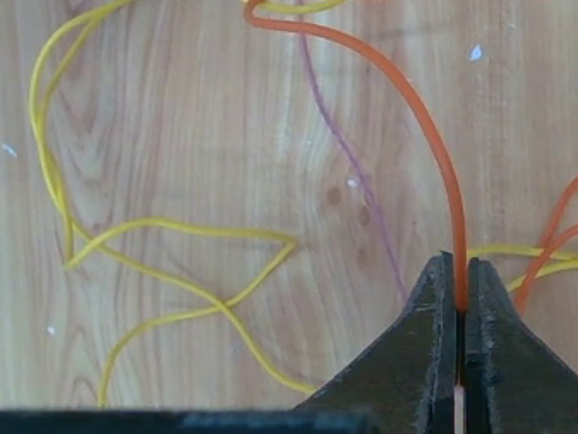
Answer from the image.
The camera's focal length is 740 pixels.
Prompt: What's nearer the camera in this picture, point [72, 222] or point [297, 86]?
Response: point [297, 86]

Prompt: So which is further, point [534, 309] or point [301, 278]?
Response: point [301, 278]

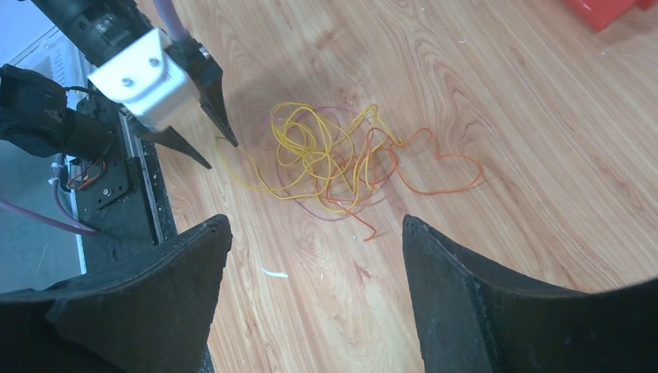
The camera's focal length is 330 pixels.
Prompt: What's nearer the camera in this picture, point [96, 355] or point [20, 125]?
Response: point [96, 355]

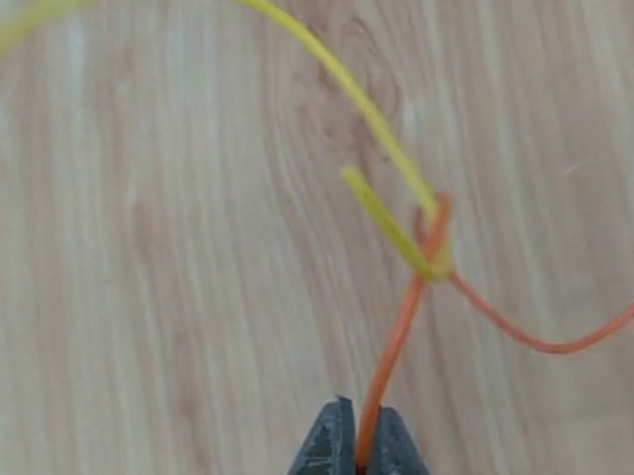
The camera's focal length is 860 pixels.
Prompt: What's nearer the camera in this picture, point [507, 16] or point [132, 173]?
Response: point [507, 16]

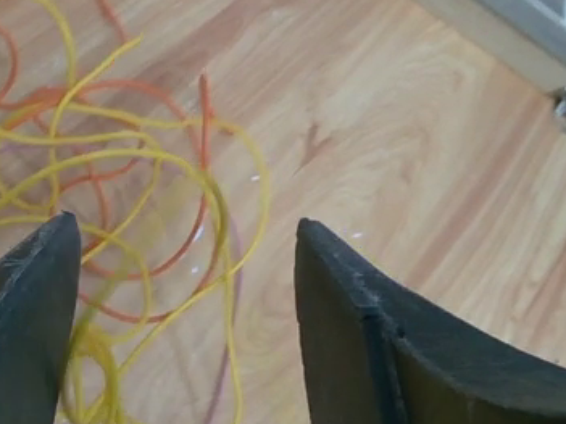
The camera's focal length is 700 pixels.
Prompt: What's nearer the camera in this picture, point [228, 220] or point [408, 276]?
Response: point [228, 220]

